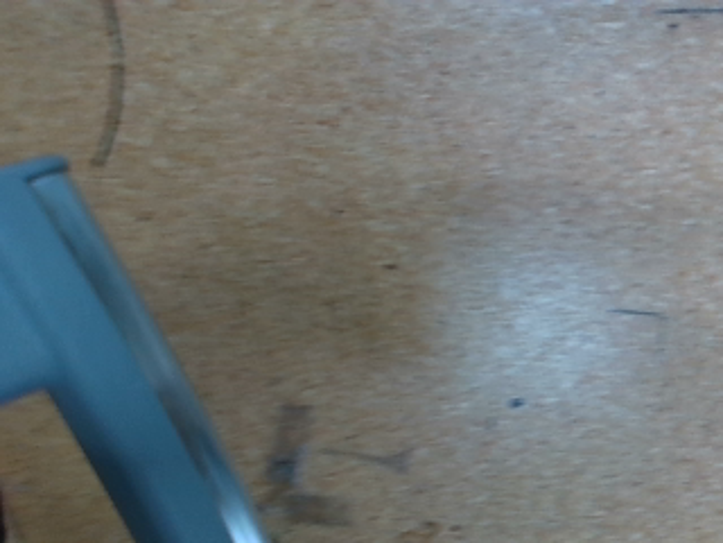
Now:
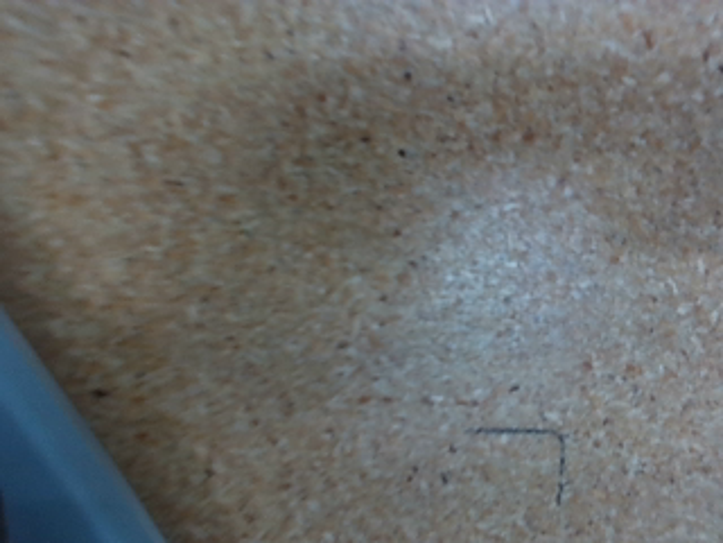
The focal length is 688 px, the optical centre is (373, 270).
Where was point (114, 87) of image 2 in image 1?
[431, 91]
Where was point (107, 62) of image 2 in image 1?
[431, 78]
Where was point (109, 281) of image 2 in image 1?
[407, 200]
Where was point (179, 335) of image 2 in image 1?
[441, 235]
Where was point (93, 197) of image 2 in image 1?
[408, 151]
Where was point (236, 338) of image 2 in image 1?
[473, 239]
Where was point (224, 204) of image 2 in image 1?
[480, 160]
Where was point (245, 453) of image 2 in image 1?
[467, 312]
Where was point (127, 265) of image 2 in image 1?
[419, 191]
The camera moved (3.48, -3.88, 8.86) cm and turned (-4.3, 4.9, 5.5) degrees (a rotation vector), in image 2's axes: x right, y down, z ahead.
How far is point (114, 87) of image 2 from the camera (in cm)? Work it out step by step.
In image 1: (431, 91)
Lens distortion: small
With the camera's turn undone = (431, 91) rotated by (4.3, -4.9, -5.5) degrees = (352, 33)
Shift in x = 352 - 114 = 238 px
Pixels from centre = 352 - 373 = -21 px
Depth = (focal length * move right - pixels from centre * move ahead) / shift = (688 * 3.48 - (-21) * 8.86) / 238 = (2394.24 - (-186.06)) / 238 = 2580.3 / 238 = 10.8 cm
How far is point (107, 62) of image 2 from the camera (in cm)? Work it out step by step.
In image 1: (431, 78)
Lens distortion: small
With the camera's turn undone = (431, 78) rotated by (4.3, -4.9, -5.5) degrees = (351, 20)
Shift in x = 351 - 107 = 244 px
Pixels from centre = 351 - 373 = -22 px
Depth = (focal length * move right - pixels from centre * move ahead) / shift = (688 * 3.48 - (-22) * 8.86) / 244 = (2394.24 - (-194.92)) / 244 = 2589.16 / 244 = 10.6 cm
